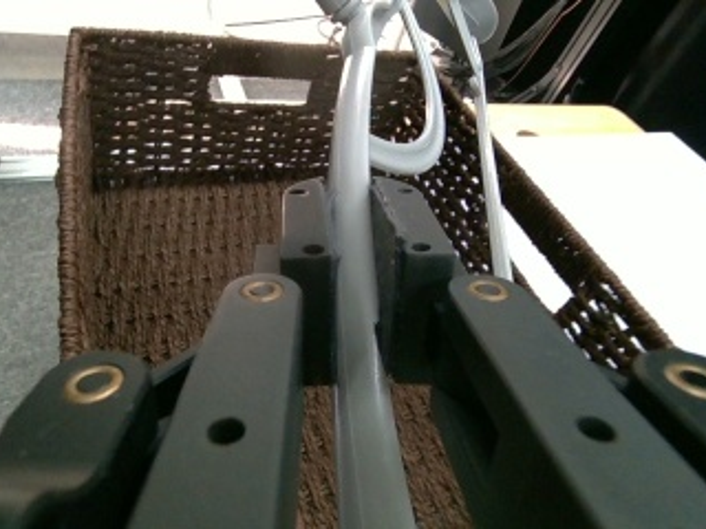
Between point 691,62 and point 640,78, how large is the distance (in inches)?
5.19

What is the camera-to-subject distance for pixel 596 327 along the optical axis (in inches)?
10.79

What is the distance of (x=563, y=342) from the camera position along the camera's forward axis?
7.0 centimetres

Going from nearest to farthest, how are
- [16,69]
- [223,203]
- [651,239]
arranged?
[223,203]
[651,239]
[16,69]

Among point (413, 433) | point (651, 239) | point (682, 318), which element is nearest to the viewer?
point (413, 433)

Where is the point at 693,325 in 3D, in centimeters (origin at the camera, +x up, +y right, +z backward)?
(-5.5, 30.8, -45.4)

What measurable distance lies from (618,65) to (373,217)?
5.145 feet

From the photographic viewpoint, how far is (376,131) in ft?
1.40

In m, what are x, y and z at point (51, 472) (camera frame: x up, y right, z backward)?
(-0.022, -0.031, -0.047)

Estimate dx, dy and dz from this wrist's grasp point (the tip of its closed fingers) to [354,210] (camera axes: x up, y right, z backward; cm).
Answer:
(0.8, 0.3, -0.2)

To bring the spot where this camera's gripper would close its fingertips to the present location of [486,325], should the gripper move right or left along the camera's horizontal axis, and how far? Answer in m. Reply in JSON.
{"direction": "right", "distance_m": 0.023}

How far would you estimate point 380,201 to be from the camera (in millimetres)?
105

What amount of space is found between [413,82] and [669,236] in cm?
35.1

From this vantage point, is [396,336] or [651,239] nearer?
[396,336]

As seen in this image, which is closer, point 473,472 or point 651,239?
point 473,472

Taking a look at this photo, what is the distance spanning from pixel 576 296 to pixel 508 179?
86 millimetres

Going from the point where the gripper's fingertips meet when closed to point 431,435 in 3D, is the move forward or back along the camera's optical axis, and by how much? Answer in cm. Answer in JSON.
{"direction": "forward", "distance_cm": 19.0}

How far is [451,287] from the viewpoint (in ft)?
0.27

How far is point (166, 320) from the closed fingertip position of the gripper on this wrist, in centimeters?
21.8

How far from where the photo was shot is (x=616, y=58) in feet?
4.54

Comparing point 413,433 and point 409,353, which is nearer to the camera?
point 409,353

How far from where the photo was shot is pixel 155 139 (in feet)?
1.14

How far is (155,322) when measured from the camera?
286 mm

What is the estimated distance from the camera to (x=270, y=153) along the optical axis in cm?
40.0

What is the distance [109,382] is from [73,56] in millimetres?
283

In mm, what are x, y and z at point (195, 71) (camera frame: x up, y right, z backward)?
(134, -109, -324)

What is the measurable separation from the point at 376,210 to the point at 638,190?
23.49 inches
